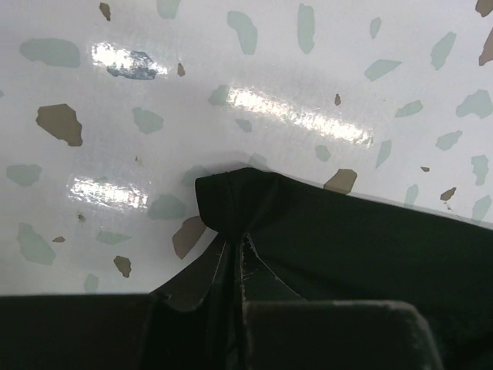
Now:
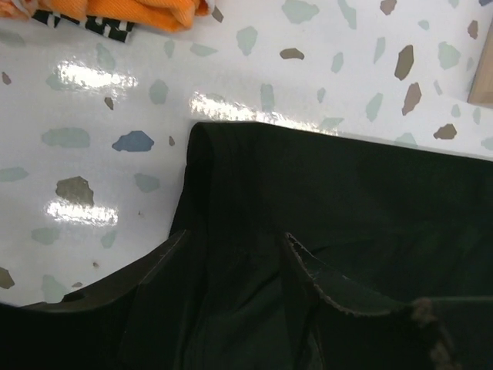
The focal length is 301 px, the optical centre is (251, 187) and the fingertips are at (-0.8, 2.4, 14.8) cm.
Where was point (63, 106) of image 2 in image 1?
[48, 10]
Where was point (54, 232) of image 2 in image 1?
[33, 171]
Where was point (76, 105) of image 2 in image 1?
[65, 11]
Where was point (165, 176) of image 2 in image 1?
[170, 114]
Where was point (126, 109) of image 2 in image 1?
[127, 21]
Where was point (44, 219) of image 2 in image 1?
[21, 153]
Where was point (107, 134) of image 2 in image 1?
[101, 52]
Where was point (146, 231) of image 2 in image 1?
[143, 182]
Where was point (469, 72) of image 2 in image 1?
out of view
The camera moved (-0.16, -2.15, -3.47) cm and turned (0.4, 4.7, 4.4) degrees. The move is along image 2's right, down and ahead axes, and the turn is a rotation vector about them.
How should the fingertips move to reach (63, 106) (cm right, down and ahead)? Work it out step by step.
In image 1: (48, 10)
Lens distortion: small
Without the rotation = (48, 10) rotated by (-0.4, -4.7, -4.4) degrees = (-3, 20)
Shift in y = 20 − 106 = -86 px
Pixels from centre = 20 − 187 = -167 px
Depth = (focal length × move down − pixels from centre × move ahead) ÷ shift = (301 × (-2.15) − (-167) × (-3.47)) ÷ (-86) = (-647.15 − 579.49) ÷ (-86) = -1226.64 ÷ (-86) = 14.3 cm
Right of the camera = (x − centre x) × depth ÷ focal length = (63 − 251) × 14.3 ÷ 301 = -8.9 cm
Down from the camera = (y − centre y) × depth ÷ focal length = (106 − 187) × 14.3 ÷ 301 = -3.8 cm
Offset = (right, down, depth) − fingertips = (-8.9, -3.8, 14.3) − (-0.8, 2.4, 14.8) = (-8.1, -6.2, -0.5) cm
Between the fingers? no
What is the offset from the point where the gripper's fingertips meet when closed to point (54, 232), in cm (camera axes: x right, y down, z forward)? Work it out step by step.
In image 1: (33, 171)
Lens distortion: small
Without the rotation = (33, 171) rotated by (-0.4, -4.7, -4.4) degrees = (-8, 191)
Shift in x = -8 − 54 = -62 px
Pixels from centre = -8 − 251 = -259 px
Depth = (focal length × move right − pixels from centre × move ahead) ÷ shift = (301 × (-0.16) − (-259) × (-3.47)) ÷ (-62) = (-48.16 − 898.73) ÷ (-62) = -946.89 ÷ (-62) = 15.3 cm
Right of the camera ≈ -10.2 cm
Down from the camera ≈ 2.3 cm
Offset = (right, down, depth) − fingertips = (-10.2, 2.3, 15.3) − (-0.8, 2.4, 14.8) = (-9.4, -0.1, 0.5) cm
Between the fingers? no
